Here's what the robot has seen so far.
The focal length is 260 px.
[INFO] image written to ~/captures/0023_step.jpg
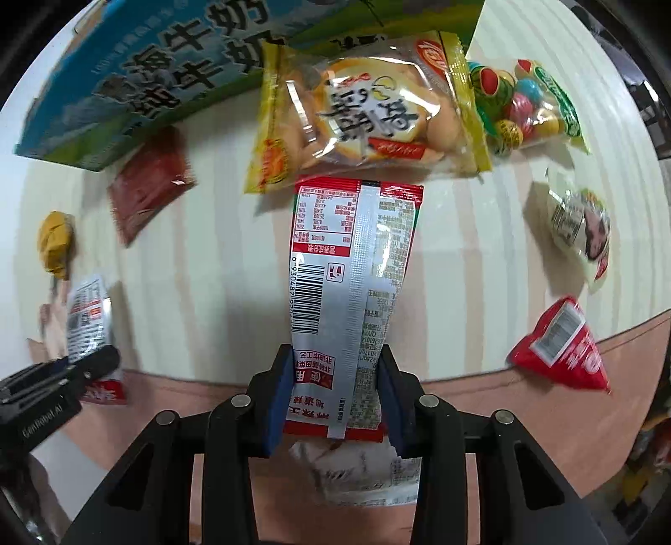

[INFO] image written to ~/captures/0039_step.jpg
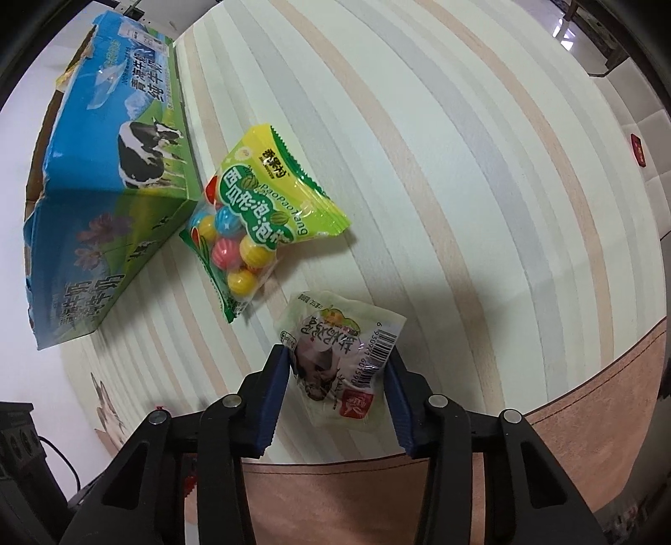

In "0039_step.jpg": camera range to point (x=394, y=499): 0.14 m
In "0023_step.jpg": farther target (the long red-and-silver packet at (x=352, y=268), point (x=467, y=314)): point (x=467, y=314)
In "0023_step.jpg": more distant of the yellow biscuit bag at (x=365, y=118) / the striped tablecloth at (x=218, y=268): the striped tablecloth
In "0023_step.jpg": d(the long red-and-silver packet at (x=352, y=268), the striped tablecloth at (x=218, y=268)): 0.11 m
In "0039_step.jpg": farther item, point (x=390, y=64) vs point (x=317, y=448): point (x=317, y=448)
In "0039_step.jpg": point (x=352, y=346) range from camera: 0.11 m
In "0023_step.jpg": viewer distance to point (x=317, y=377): 0.11 m
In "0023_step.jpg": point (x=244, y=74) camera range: 0.14 m
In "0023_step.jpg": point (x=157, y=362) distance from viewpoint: 0.18 m
